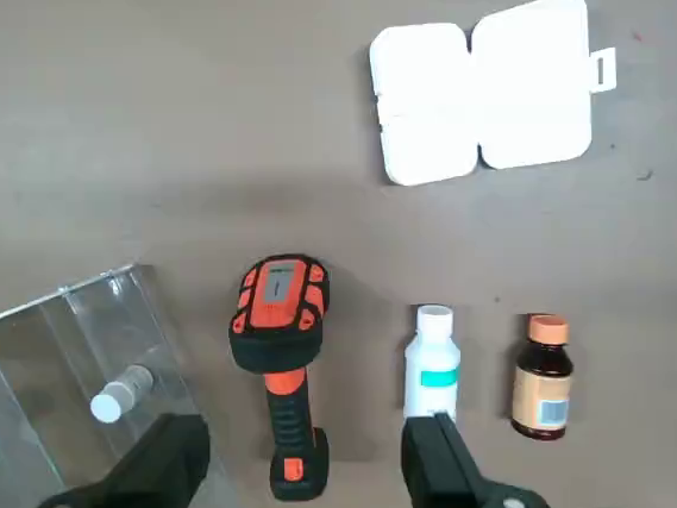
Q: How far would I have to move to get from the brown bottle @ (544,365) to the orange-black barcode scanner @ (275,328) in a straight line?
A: about 22.0 centimeters
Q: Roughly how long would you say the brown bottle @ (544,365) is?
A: about 10.2 centimeters
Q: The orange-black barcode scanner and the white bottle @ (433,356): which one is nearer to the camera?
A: the orange-black barcode scanner
